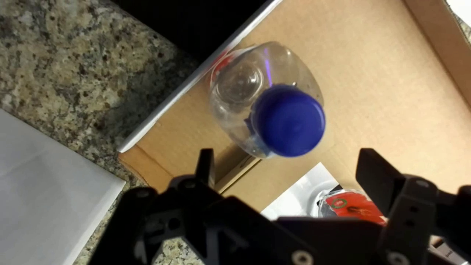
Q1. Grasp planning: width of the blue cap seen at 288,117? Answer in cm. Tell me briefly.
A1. Something like 3 centimetres.

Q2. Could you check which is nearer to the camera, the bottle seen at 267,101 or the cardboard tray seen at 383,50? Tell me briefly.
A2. The bottle, it seems.

